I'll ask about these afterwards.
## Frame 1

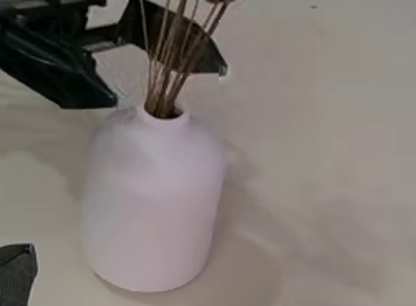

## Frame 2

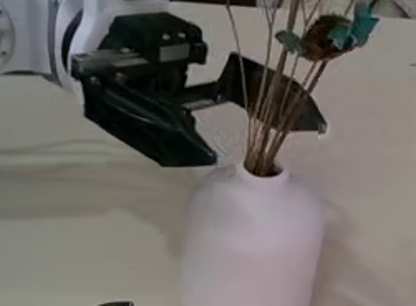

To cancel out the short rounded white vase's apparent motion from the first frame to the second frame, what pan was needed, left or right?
right

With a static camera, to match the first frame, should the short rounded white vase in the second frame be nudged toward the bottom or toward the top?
toward the top

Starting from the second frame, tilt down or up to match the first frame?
down

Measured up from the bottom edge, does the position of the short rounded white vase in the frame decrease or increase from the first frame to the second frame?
decrease

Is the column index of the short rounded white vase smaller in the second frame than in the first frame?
no

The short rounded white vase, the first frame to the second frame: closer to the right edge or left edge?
right edge

